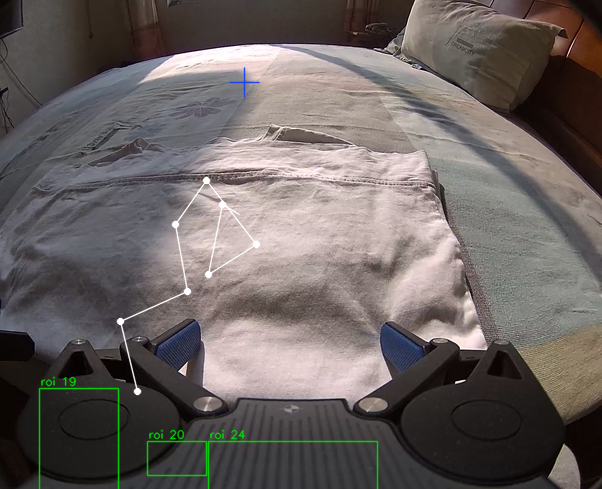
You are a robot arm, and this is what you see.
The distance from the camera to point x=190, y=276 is 165 mm.
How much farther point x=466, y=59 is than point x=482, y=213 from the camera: 289 mm.
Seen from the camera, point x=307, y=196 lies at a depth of 214 mm.
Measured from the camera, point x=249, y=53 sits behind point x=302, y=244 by 650 mm.
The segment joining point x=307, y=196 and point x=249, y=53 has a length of 949 mm.
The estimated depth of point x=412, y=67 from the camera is 789 mm.
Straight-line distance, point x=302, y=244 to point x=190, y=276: 73 mm.
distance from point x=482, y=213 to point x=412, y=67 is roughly 907 mm
